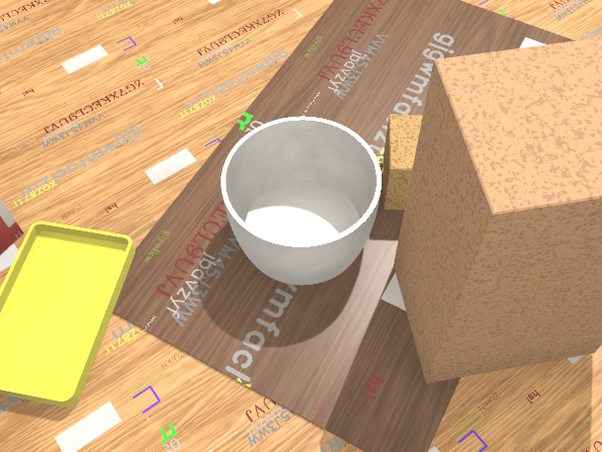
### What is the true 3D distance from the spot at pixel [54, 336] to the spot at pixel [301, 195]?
0.206 m.

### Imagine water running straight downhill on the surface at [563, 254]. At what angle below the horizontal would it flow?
90 degrees.

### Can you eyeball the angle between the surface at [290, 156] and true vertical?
7 degrees.

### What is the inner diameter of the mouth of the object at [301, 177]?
0.103 m.

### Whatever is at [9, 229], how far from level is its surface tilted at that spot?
90 degrees.

